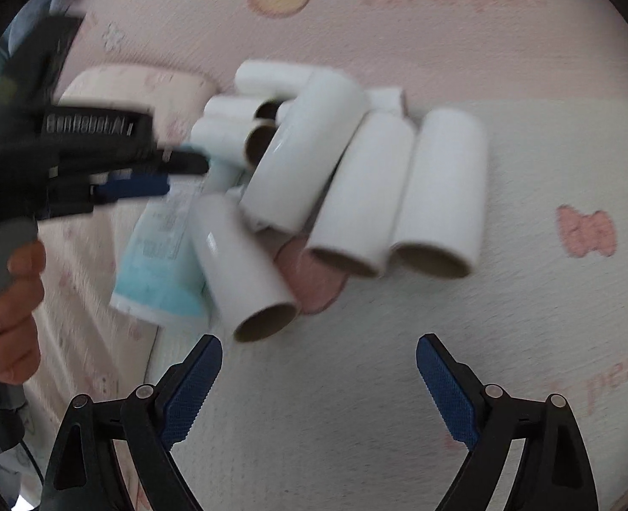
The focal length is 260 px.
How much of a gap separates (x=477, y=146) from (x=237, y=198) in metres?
0.17

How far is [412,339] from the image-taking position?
0.13m

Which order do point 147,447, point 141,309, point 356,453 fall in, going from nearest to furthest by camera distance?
point 147,447, point 356,453, point 141,309

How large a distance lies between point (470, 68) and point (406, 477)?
12.58 inches

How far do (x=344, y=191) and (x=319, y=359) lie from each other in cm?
10.1

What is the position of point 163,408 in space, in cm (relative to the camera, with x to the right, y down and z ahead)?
(-4.4, 4.4, 5.6)

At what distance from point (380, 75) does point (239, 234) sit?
7.80 inches

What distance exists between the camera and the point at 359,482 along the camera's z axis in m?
0.11

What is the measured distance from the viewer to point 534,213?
123 millimetres

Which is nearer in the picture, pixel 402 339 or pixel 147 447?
pixel 147 447

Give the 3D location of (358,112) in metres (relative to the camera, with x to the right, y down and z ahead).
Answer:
(0.029, -0.094, 0.151)

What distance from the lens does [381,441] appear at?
11.5cm

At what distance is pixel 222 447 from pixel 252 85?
322 mm

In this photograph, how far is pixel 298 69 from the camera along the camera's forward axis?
0.20m

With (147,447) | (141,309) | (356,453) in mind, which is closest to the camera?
(147,447)

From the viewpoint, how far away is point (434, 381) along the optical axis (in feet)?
0.27

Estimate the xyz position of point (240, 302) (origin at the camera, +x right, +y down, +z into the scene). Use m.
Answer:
(-0.040, 0.025, 0.138)

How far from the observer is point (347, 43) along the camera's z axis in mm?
190

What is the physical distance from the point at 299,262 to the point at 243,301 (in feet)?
0.18

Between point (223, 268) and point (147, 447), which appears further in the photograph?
point (223, 268)

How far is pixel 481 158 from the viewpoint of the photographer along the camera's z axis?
13.2cm

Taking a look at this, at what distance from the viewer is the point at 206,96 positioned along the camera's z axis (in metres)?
0.26

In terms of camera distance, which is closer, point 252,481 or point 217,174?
point 252,481
